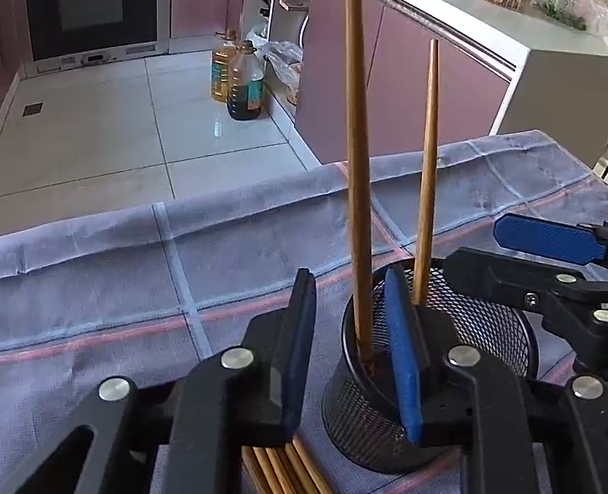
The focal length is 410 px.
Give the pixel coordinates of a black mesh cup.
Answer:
(479, 324)

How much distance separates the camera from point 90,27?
5.831 feet

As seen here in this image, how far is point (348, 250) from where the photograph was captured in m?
0.311

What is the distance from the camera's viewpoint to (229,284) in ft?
0.936

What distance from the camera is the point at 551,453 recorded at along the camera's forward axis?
0.067 metres

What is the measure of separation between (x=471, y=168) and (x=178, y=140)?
1.422 metres

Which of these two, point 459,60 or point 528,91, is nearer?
point 528,91

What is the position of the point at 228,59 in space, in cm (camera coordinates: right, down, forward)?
(-34.7, -80.2, 163.4)

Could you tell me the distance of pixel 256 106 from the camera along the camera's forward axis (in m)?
1.707

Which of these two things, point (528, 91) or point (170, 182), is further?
point (170, 182)

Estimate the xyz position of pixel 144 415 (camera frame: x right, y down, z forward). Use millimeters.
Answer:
(-34, 36, 77)

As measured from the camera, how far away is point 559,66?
0.575 meters

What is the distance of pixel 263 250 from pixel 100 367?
0.146m

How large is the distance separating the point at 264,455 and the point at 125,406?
15.9 centimetres

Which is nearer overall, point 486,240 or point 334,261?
point 334,261

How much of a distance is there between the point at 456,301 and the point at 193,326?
0.164 meters

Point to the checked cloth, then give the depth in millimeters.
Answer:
(80, 278), 261 millimeters

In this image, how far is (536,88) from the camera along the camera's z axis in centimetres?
59.4

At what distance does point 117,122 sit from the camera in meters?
1.624
